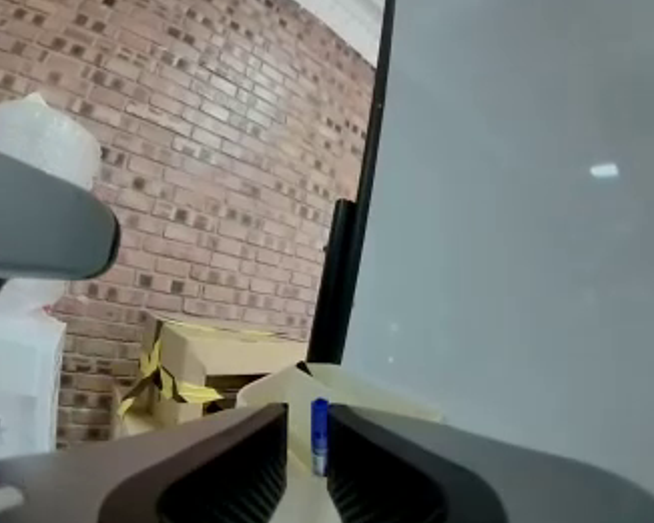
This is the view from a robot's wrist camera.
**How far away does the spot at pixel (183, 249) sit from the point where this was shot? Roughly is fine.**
97 centimetres

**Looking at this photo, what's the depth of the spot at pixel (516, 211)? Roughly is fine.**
19 centimetres

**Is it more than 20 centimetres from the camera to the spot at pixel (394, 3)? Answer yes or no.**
yes

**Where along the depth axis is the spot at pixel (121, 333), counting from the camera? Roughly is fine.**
84 centimetres

